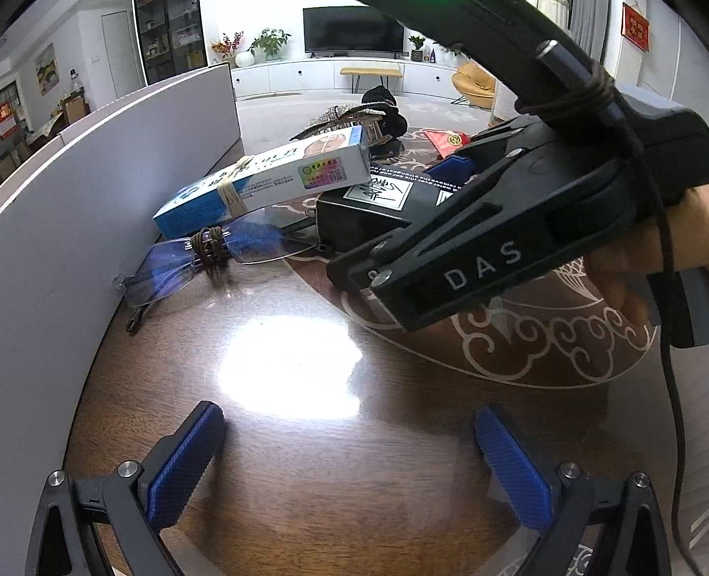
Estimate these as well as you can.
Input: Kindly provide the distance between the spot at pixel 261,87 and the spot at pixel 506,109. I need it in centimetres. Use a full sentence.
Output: The spot at pixel 261,87 and the spot at pixel 506,109 are 284.1 centimetres apart.
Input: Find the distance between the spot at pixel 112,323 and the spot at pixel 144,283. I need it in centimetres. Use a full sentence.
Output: A straight line from the spot at pixel 112,323 to the spot at pixel 144,283 would be 3.2 centimetres long.
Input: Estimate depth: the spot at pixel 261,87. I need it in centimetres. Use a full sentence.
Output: The picture puts the spot at pixel 261,87 at a depth of 233.0 centimetres.
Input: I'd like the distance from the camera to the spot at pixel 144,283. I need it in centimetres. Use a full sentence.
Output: The camera depth at the spot at pixel 144,283 is 15.3 centimetres.
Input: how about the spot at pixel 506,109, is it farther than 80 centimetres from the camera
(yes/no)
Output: no
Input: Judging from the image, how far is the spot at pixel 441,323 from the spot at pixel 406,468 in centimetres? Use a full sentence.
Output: Measured in 3D, the distance from the spot at pixel 441,323 to the spot at pixel 406,468 is 7.1 centimetres.
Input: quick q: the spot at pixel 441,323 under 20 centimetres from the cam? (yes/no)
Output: yes
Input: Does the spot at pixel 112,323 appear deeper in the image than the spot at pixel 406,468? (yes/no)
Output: yes
